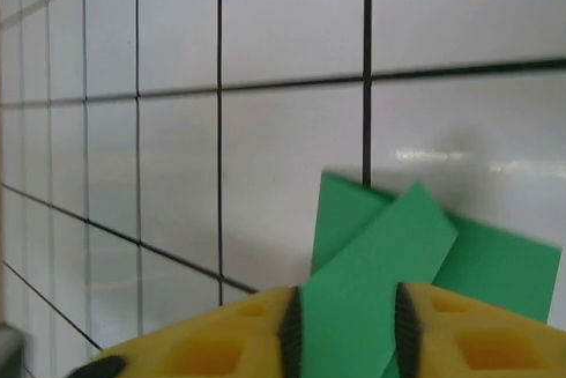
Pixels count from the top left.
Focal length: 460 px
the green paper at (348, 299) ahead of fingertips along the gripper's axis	6.3 cm
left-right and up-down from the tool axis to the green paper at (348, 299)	0.1 cm to the right, 6.2 cm down
